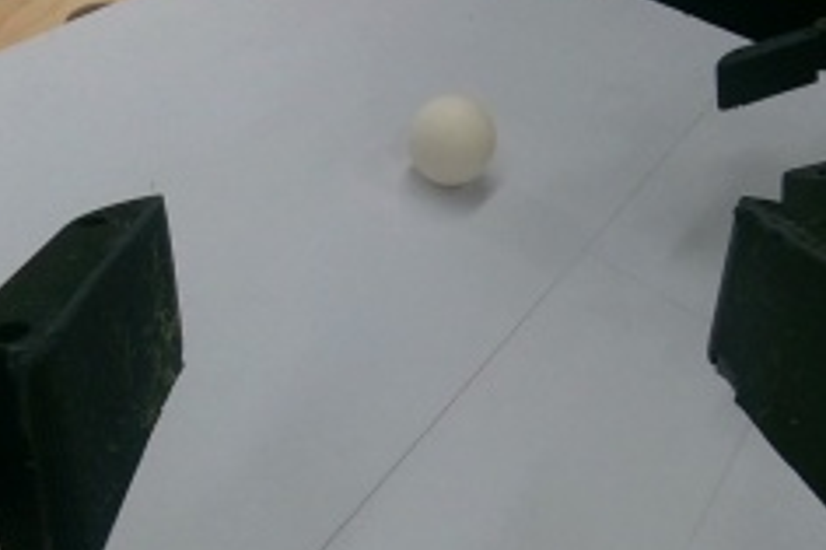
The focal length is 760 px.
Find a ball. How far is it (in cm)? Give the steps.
Position in the image: (453, 131)
Opposite edges: (453, 96), (453, 183)
Apparent span = 183 - 96 = 87 px
Real span ≈ 3.8 cm
Depth = focal length × real span / apparent span = 760 × 3.8 / 87 = 33.2 cm
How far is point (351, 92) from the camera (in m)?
0.398
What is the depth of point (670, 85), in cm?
43.7
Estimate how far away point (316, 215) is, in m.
0.333
